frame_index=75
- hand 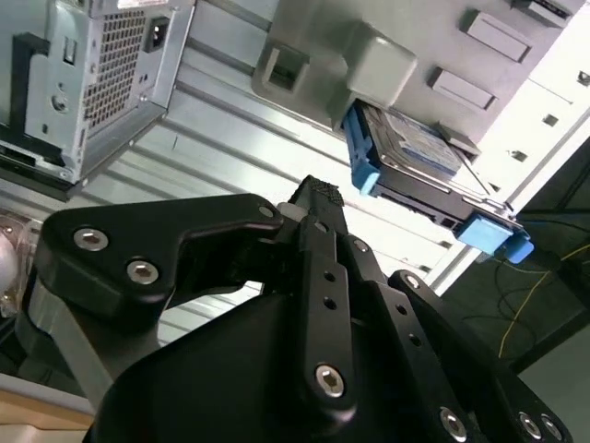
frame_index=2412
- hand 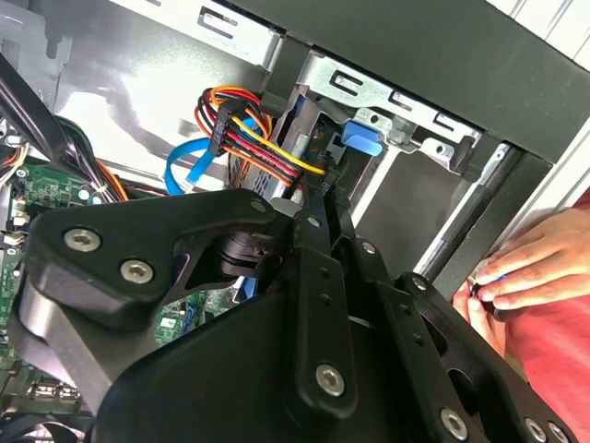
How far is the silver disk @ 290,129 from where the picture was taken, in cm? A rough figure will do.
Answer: 17
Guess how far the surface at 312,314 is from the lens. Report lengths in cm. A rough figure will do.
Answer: 8
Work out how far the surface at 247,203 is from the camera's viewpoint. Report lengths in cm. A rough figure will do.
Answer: 12
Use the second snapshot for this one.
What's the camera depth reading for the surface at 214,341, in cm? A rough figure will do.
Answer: 7
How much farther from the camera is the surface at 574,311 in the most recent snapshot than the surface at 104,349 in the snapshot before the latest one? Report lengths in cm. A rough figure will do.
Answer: 43
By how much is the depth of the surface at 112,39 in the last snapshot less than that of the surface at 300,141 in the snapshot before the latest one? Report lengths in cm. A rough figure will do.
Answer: 11
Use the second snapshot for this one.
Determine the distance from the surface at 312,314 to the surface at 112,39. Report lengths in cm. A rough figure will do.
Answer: 26
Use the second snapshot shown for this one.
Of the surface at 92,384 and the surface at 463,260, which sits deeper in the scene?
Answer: surface at 463,260
